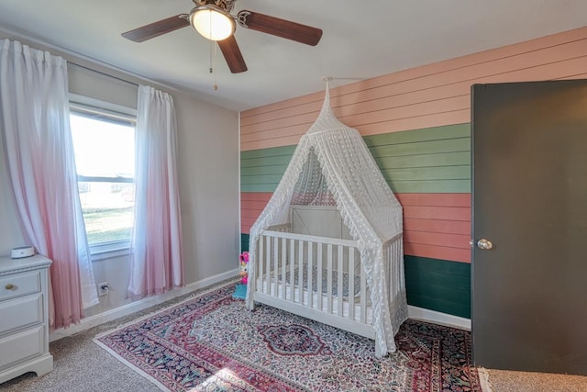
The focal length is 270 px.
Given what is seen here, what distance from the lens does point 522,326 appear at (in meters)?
1.91

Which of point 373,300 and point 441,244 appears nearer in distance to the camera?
point 373,300

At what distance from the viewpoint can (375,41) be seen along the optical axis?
2.22 meters

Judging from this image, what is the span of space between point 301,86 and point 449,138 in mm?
1702

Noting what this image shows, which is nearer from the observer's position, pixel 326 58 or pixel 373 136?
pixel 326 58

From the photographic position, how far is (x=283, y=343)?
7.45 ft

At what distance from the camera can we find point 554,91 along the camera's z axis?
6.00 ft

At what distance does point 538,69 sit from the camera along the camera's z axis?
7.18 ft

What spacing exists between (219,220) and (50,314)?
201 cm

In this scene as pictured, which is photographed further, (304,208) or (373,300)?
(304,208)

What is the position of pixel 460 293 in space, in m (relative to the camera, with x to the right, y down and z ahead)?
(1.57, 0.91, 2.53)

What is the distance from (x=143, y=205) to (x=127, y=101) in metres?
1.10

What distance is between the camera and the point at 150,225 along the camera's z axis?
288cm

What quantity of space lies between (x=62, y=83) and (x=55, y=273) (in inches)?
62.6

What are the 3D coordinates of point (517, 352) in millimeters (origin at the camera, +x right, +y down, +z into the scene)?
(1604, 1116, 1925)

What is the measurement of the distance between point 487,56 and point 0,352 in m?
4.29

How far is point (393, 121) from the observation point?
284 centimetres

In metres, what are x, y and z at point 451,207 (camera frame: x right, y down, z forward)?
(1.49, 0.10, 2.54)

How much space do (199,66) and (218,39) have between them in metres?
1.23

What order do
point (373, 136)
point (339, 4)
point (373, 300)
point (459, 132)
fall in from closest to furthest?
point (339, 4), point (373, 300), point (459, 132), point (373, 136)

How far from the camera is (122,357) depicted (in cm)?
209

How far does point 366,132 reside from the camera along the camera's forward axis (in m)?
3.01

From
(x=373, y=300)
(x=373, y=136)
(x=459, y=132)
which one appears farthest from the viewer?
(x=373, y=136)
